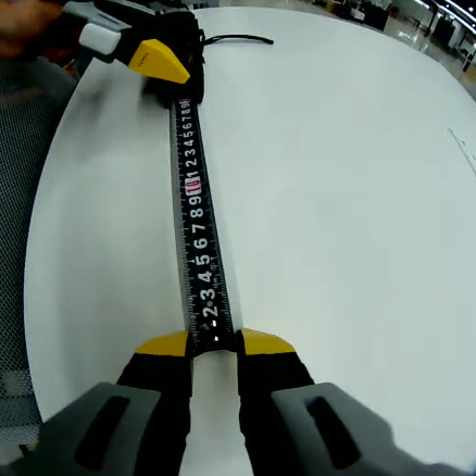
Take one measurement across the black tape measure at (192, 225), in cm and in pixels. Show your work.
Physical size: about 2.3 cm
Opposite edges: (177, 228), (214, 222)
Size in pixels = sqrt((214 - 177)^2 + (228 - 222)^2) = 37 px
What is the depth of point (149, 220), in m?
0.159
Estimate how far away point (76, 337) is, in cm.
12.6
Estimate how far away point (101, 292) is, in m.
0.139
